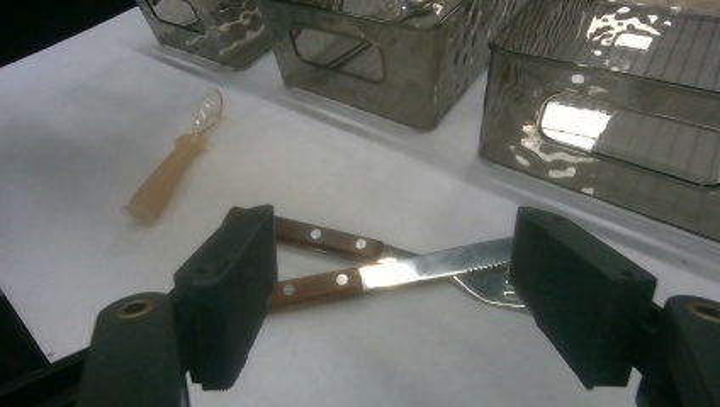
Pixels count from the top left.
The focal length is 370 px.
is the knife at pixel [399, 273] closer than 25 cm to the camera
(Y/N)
Y
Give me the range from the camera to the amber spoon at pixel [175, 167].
about 26.2 cm
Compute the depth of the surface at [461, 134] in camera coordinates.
about 26.0 cm
